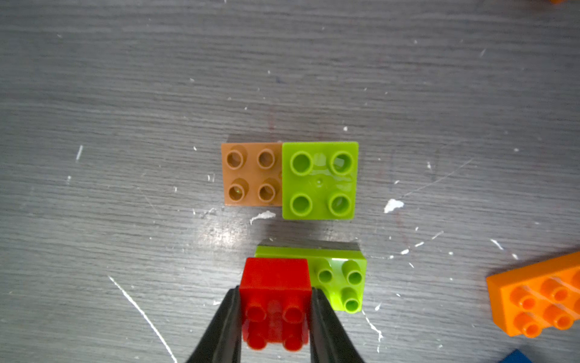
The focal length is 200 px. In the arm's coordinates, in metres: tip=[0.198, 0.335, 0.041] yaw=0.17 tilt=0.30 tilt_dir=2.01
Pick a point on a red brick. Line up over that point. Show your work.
Red brick: pixel (274, 273)
Spot straight below the gripper: (283, 298)
Offset right in the picture ~ -0.004 m
Offset up in the picture ~ 0.011 m
Picture right, in the arm's axes = (cos(yaw), sin(yaw)) = (cos(0.17), sin(0.17)) = (0.986, 0.169)
Picture up, in the arm's axes = (-sin(yaw), cos(yaw)) = (-0.169, 0.986)
Move = offset right * picture right + offset up * picture up = -0.004 * (0.986, 0.169) + 0.011 * (-0.169, 0.986) = (-0.006, 0.010) m
New position = tip + move = (0.198, 0.335) + (-0.006, 0.010) = (0.192, 0.345) m
Distance to move = sqrt((-0.006)**2 + 0.010**2) = 0.012 m
Lined up before moving (within 0.02 m)? 0.012 < 0.02, so yes
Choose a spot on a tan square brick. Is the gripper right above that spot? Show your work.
Tan square brick: pixel (251, 174)
Spot straight below the gripper: (283, 298)
Offset right in the picture ~ -0.018 m
Offset up in the picture ~ 0.052 m
Picture right, in the arm's axes = (cos(yaw), sin(yaw)) = (cos(0.17), sin(0.17)) = (0.986, 0.169)
Picture up, in the arm's axes = (-sin(yaw), cos(yaw)) = (-0.169, 0.986)
Move = offset right * picture right + offset up * picture up = -0.018 * (0.986, 0.169) + 0.052 * (-0.169, 0.986) = (-0.027, 0.048) m
New position = tip + move = (0.198, 0.335) + (-0.027, 0.048) = (0.171, 0.383) m
Distance to move = sqrt((-0.027)**2 + 0.048**2) = 0.055 m
Lined up (within 0.02 m)? 0.055 >= 0.02, so no
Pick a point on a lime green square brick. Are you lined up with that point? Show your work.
Lime green square brick: pixel (320, 179)
Spot straight below the gripper: (283, 298)
Offset right in the picture ~ 0.015 m
Offset up in the picture ~ 0.053 m
Picture right, in the arm's axes = (cos(yaw), sin(yaw)) = (cos(0.17), sin(0.17)) = (0.986, 0.169)
Picture up, in the arm's axes = (-sin(yaw), cos(yaw)) = (-0.169, 0.986)
Move = offset right * picture right + offset up * picture up = 0.015 * (0.986, 0.169) + 0.053 * (-0.169, 0.986) = (0.006, 0.055) m
New position = tip + move = (0.198, 0.335) + (0.006, 0.055) = (0.204, 0.390) m
Distance to move = sqrt(0.006**2 + 0.055**2) = 0.055 m
Lined up (within 0.02 m)? 0.055 >= 0.02, so no
